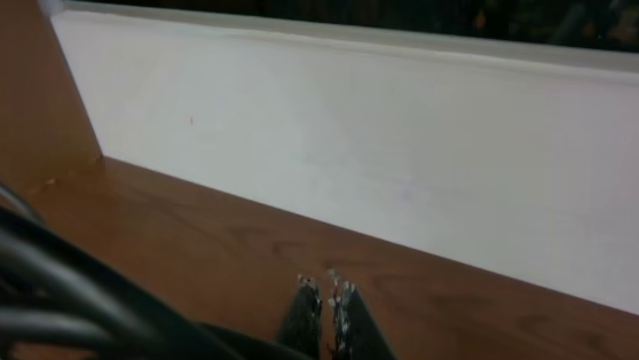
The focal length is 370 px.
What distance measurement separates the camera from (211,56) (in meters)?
0.695

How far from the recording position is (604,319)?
0.581 metres

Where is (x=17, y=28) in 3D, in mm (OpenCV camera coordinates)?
(-627, -316, 777)

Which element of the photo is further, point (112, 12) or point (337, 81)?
point (112, 12)

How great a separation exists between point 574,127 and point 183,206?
0.739 meters

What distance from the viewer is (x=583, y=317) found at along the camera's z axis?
58.5cm

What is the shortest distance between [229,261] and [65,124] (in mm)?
578

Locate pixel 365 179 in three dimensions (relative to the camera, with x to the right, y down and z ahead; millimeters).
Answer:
(85, -1, 683)

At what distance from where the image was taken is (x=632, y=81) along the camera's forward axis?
445 mm

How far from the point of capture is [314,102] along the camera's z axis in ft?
2.129

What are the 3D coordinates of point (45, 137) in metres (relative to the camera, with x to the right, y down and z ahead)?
(-0.642, -0.101, 0.869)

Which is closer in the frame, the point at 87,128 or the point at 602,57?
the point at 602,57

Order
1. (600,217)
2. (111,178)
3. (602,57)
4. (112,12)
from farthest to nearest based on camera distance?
(111,178)
(112,12)
(600,217)
(602,57)

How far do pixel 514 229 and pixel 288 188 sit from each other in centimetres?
42.9

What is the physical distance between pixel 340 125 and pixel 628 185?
42.6 cm

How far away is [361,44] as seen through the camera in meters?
0.566

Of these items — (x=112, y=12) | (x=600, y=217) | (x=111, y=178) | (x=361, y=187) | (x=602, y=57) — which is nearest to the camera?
(x=602, y=57)

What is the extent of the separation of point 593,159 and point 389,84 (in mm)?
303

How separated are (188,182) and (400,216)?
0.521 m

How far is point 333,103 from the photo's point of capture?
63.4 centimetres

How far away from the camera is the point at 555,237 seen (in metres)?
0.583

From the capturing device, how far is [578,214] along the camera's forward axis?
0.550m

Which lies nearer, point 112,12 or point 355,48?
point 355,48
